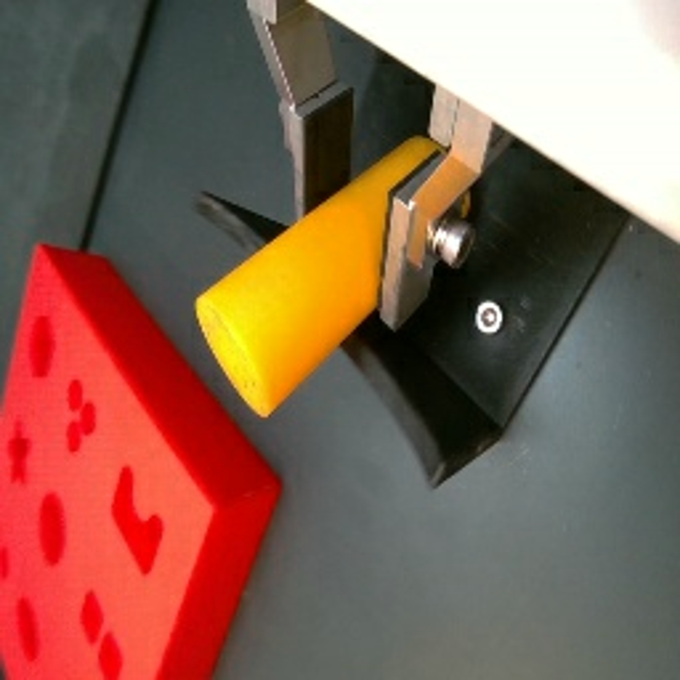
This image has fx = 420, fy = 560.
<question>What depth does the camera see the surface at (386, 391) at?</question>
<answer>13.2 centimeters</answer>
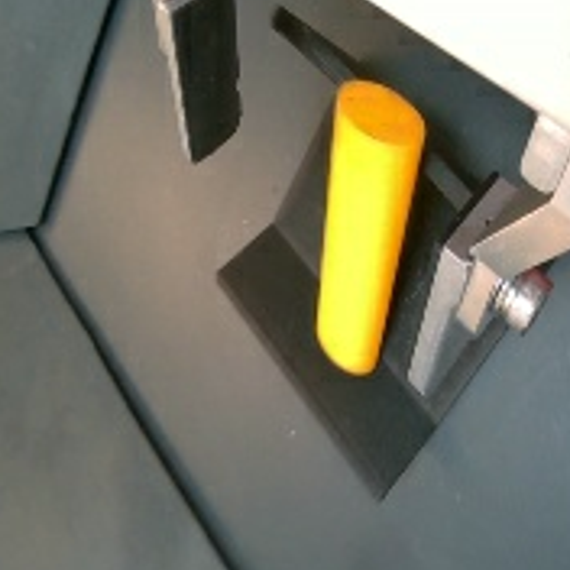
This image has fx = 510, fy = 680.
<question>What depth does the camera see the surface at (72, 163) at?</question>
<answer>38.2 centimeters</answer>
